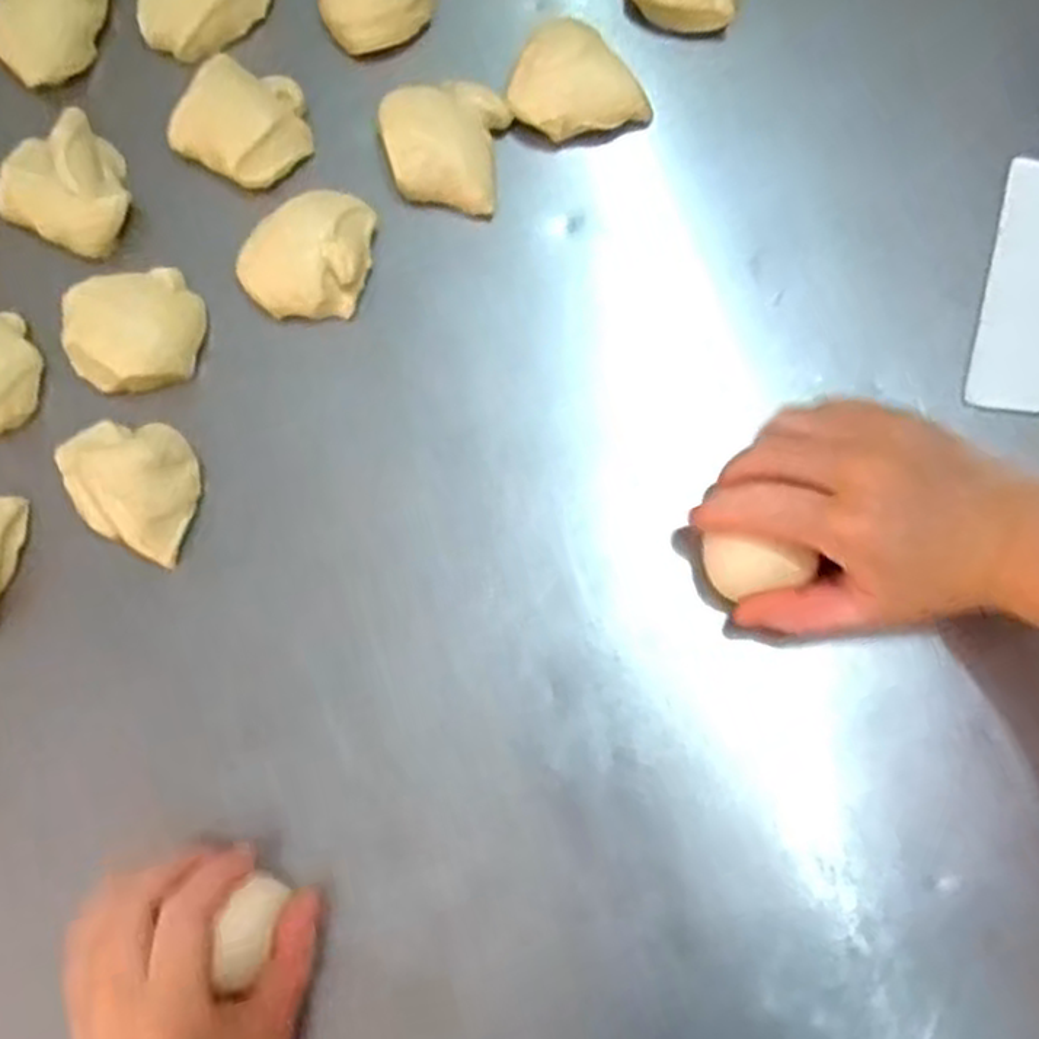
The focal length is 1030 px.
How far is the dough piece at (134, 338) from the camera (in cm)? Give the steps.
Opposite edges: (60, 332), (207, 332)
True size ≈ 7.2 cm
Apparent size = 207 - 60 = 147 px
Depth = focal length × true size / apparent size = 1030 × 7.2 / 147 = 50.4 cm
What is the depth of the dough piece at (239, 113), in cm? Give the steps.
Opposite edges: (185, 91), (311, 156)
True size ≈ 7.2 cm
Apparent size = √((311 - 185)² + (156 - 91)²) = 142 px
Depth = focal length × true size / apparent size = 1030 × 7.2 / 142 = 52.2 cm
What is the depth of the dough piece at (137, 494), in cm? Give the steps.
Opposite edges: (55, 464), (200, 465)
True size ≈ 7.0 cm
Apparent size = √((200 - 55)² + (465 - 464)²) = 145 px
Depth = focal length × true size / apparent size = 1030 × 7.0 / 145 = 49.7 cm
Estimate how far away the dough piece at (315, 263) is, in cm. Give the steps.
Opposite edges: (237, 256), (372, 256)
True size ≈ 6.7 cm
Apparent size = 372 - 237 = 135 px
Depth = focal length × true size / apparent size = 1030 × 6.7 / 135 = 51.1 cm
